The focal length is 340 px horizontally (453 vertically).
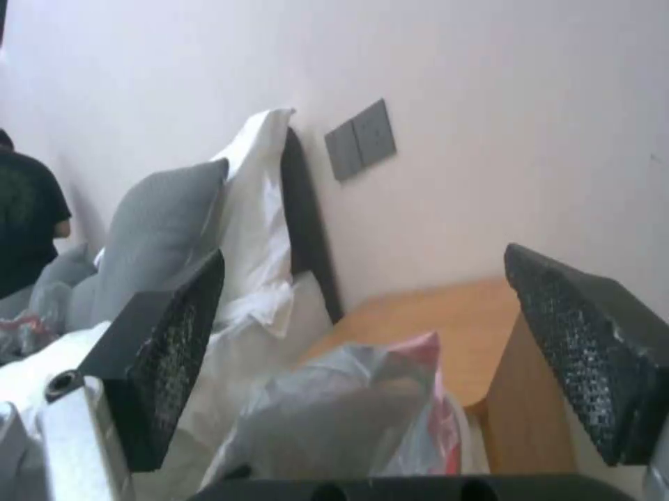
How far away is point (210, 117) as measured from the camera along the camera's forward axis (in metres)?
1.08

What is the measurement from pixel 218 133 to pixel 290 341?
0.60 m

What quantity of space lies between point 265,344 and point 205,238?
0.737 ft

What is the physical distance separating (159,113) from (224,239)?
70.9 cm

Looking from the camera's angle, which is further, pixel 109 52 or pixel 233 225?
pixel 109 52

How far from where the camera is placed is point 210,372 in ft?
2.06

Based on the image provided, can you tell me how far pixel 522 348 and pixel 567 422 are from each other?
0.854 feet

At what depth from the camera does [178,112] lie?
3.902 ft

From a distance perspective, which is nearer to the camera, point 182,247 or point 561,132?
point 561,132

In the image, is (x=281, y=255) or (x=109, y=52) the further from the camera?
(x=109, y=52)

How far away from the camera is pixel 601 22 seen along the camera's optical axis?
0.49 metres

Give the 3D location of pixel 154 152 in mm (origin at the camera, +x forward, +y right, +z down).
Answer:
(1362, -735, -293)

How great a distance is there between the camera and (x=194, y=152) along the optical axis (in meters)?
1.19

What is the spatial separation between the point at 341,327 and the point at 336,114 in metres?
0.37

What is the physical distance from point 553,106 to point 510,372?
0.34 meters

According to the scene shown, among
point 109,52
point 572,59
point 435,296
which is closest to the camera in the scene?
point 572,59

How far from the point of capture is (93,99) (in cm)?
157.3

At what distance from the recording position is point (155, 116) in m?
1.29

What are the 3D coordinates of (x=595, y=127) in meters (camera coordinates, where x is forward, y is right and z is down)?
(0.520, 0.403, -0.141)

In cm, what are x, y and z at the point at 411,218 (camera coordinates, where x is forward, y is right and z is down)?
(74.5, 16.6, -5.0)

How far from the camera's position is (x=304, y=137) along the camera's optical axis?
2.870 feet

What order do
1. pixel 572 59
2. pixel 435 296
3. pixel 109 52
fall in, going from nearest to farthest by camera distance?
1. pixel 572 59
2. pixel 435 296
3. pixel 109 52

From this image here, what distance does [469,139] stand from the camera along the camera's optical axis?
63.6 centimetres
